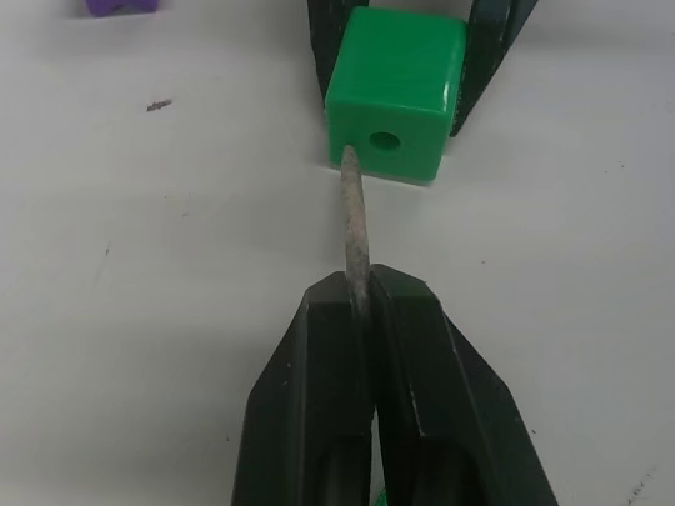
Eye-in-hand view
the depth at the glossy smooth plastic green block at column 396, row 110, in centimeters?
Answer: About 10.8 cm
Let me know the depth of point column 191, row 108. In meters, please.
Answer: About 0.144 m
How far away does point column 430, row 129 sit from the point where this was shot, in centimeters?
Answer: About 11.1 cm
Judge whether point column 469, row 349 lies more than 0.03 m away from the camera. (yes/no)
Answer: Yes
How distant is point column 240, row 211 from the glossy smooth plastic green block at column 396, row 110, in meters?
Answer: About 0.049 m
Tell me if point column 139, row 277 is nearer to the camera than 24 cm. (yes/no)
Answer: Yes
